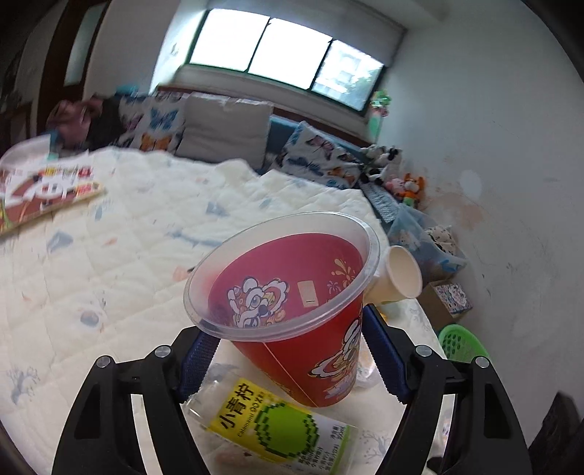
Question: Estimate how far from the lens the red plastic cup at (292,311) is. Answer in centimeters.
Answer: 12.7

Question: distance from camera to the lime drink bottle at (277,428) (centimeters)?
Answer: 12.1

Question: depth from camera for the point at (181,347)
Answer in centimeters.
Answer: 7.5

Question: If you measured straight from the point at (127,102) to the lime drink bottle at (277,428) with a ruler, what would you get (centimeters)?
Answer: 186.4

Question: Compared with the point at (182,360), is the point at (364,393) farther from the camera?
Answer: yes

